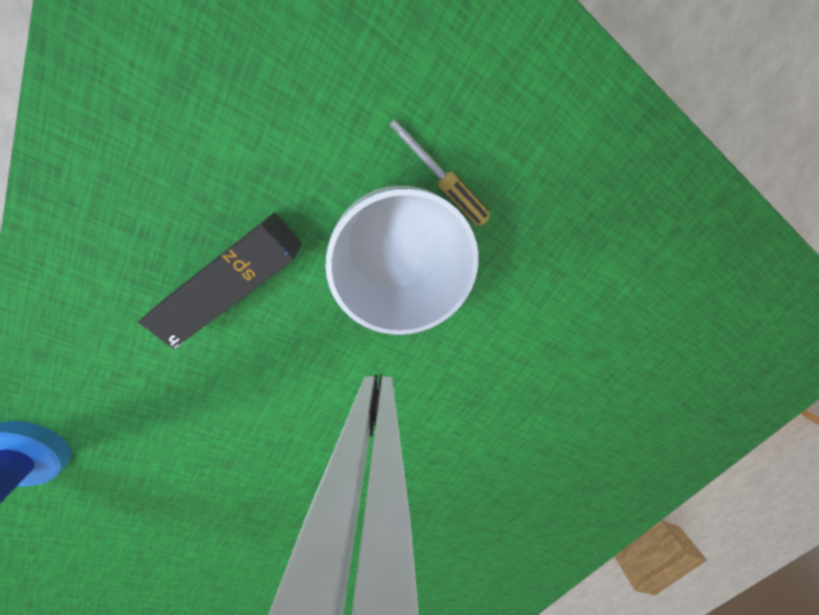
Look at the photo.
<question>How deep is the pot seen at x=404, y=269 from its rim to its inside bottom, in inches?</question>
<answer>2.8</answer>
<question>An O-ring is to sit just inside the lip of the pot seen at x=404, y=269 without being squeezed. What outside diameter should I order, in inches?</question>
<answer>4.8</answer>
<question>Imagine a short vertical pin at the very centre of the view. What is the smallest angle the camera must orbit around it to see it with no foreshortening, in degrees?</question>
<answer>62</answer>
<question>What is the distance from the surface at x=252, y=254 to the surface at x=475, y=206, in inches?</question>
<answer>8.3</answer>
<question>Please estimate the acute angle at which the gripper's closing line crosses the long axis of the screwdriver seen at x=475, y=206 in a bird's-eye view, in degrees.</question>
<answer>43</answer>
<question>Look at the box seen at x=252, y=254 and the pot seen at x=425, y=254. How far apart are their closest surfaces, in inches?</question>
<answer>1.2</answer>
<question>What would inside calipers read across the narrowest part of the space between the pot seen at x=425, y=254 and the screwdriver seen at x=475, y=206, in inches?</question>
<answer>0.6</answer>
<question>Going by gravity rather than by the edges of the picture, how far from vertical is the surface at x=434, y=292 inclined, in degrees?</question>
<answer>12</answer>
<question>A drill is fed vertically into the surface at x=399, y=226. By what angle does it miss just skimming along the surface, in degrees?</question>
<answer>90</answer>
